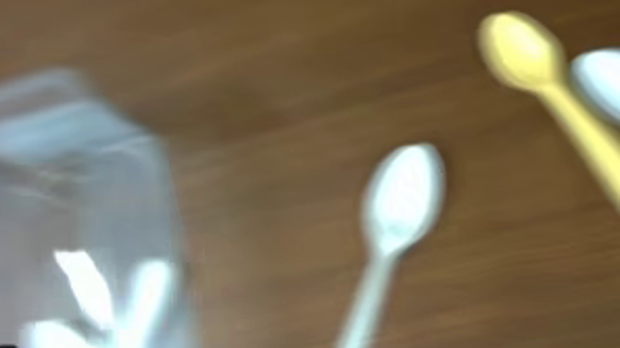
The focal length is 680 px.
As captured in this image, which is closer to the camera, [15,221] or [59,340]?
[59,340]

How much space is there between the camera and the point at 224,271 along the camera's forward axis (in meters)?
0.44

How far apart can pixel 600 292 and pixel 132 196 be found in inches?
11.87

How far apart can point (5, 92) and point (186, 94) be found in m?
0.12

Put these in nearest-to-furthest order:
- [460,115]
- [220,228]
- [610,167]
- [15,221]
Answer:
[610,167], [460,115], [220,228], [15,221]

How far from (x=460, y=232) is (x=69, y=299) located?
26.2 centimetres

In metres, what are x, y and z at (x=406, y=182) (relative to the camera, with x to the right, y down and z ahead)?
(0.059, 0.005, 0.407)

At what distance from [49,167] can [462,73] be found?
0.29 meters

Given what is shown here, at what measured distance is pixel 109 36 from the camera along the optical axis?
0.50m

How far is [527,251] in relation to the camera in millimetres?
379

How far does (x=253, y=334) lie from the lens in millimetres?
422

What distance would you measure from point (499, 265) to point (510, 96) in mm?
101

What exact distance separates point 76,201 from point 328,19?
214mm

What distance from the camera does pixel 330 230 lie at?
1.375 feet

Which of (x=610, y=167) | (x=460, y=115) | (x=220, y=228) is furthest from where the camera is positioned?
(x=220, y=228)

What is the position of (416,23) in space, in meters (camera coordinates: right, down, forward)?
(0.069, -0.097, 0.428)

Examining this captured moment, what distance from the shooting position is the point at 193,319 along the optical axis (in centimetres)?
43.7

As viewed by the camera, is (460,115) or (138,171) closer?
(460,115)

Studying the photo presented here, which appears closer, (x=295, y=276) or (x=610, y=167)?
(x=610, y=167)

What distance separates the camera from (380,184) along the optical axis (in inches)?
16.24

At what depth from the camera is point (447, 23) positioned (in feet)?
1.38

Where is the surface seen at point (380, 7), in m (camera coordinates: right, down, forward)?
(0.047, -0.110, 0.439)

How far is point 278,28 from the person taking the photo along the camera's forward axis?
46.0 centimetres
